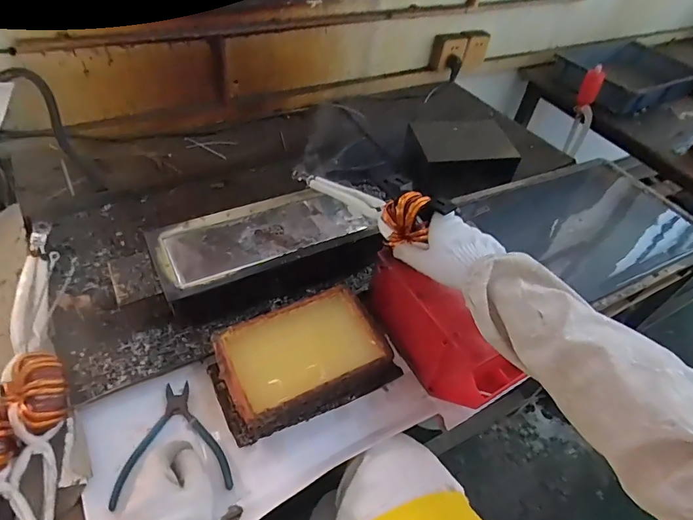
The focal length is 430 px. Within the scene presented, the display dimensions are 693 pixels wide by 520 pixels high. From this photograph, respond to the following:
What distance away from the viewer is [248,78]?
1.04 metres

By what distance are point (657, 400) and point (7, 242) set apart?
0.83 m

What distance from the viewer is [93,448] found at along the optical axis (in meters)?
0.50

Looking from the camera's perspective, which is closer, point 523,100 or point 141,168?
point 141,168

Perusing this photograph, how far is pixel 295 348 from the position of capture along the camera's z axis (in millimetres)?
554

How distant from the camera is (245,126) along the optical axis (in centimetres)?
103.4

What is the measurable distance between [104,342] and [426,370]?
1.461 feet

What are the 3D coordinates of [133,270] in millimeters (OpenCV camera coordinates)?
(-296, 14, 597)

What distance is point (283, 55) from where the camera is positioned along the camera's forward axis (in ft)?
3.48

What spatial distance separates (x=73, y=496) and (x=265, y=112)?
0.87 metres

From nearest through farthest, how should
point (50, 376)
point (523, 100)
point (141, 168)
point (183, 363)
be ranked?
point (50, 376)
point (183, 363)
point (141, 168)
point (523, 100)

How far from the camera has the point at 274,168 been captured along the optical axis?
0.91 metres

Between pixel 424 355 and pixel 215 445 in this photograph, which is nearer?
pixel 215 445

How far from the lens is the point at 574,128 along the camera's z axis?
1.45 m

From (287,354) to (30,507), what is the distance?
0.31 metres

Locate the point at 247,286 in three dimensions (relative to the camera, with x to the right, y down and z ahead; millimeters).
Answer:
(-151, 41, 655)

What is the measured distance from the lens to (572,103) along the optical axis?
57.52 inches

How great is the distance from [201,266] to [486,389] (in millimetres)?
413

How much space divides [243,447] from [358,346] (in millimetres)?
186

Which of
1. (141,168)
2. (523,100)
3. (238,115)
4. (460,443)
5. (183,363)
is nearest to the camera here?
(183,363)

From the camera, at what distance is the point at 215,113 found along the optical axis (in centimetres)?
102.4

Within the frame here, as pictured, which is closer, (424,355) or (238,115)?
(424,355)

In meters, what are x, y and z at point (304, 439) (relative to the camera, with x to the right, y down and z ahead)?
(-0.052, 0.222, 0.532)
